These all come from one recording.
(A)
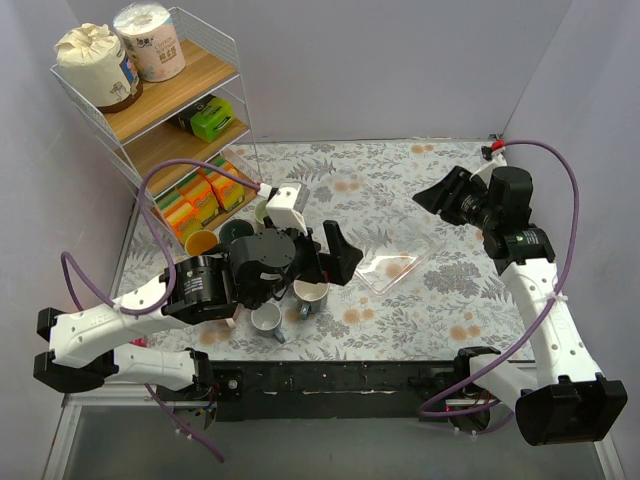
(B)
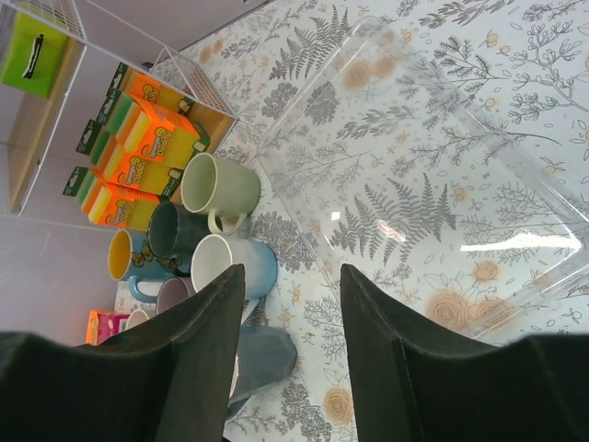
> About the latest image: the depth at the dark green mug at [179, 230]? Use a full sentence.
The dark green mug at [179, 230] has a depth from the camera of 53.7 centimetres.
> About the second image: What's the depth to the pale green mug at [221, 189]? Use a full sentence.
The pale green mug at [221, 189] sits 49.9 centimetres from the camera.
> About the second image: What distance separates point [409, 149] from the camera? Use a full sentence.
The range from the camera to point [409, 149] is 41.0 centimetres.
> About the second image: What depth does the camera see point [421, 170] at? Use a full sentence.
The distance between the lens and point [421, 170] is 39.7 centimetres.
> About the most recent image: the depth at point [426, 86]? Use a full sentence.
Point [426, 86] is at a depth of 40.7 centimetres.
